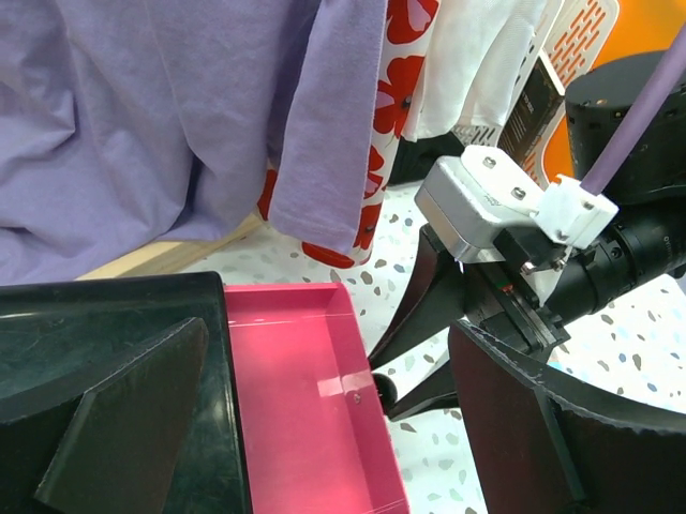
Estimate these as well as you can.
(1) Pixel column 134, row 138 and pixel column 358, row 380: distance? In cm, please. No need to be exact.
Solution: 28 centimetres
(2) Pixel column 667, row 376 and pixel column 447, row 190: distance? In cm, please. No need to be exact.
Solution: 62 centimetres
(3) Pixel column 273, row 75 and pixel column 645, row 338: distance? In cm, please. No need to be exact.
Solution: 64 centimetres
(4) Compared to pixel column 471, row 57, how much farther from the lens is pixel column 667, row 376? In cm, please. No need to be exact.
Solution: 32 centimetres
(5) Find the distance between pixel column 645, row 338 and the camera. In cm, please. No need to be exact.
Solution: 61 centimetres
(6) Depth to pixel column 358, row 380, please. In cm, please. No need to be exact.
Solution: 29 centimetres
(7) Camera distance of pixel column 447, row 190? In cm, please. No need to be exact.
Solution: 16 centimetres
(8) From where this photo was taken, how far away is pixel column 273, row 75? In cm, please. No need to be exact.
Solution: 26 centimetres
